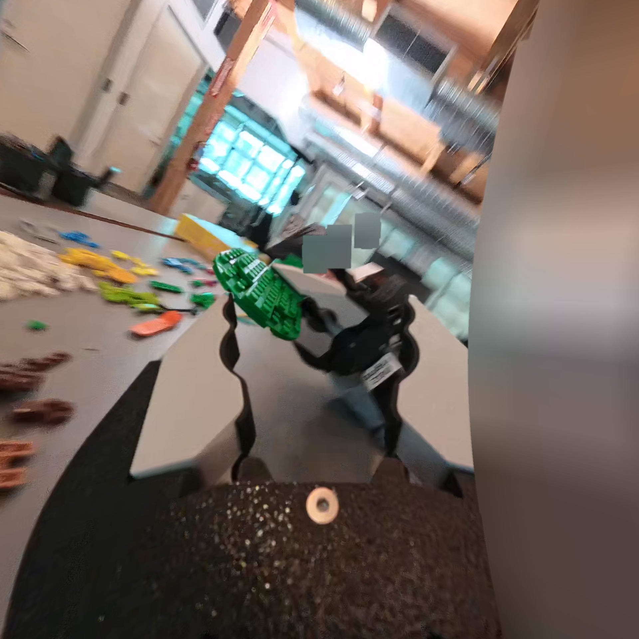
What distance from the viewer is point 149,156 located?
446.7 cm

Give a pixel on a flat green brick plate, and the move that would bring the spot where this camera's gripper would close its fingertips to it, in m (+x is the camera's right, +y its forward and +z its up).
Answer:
[257,297], offset (-0.030, -0.021, -0.005)

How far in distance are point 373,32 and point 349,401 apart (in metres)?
3.10

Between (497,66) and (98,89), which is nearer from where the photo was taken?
(497,66)

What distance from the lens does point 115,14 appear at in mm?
3049

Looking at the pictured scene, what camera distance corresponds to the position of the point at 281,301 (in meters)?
0.16

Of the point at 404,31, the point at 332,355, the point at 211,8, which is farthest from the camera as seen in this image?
the point at 211,8

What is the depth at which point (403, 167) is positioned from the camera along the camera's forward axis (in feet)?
15.11

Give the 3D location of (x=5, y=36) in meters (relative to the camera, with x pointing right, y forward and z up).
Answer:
(-2.932, 2.503, 2.646)

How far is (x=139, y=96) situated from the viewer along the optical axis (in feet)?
12.32

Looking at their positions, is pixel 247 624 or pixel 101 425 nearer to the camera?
pixel 247 624

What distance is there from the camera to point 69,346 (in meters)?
0.21

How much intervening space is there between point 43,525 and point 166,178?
4226mm

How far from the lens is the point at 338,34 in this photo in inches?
95.16

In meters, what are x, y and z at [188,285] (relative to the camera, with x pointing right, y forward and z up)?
(-0.231, 0.472, 0.060)

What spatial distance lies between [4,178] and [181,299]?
28.9cm

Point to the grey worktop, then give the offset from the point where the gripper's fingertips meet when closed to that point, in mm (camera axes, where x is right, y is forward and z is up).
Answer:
[104, 345], offset (-188, 81, -38)

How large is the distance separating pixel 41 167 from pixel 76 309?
0.32 m

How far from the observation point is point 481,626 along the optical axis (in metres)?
0.04
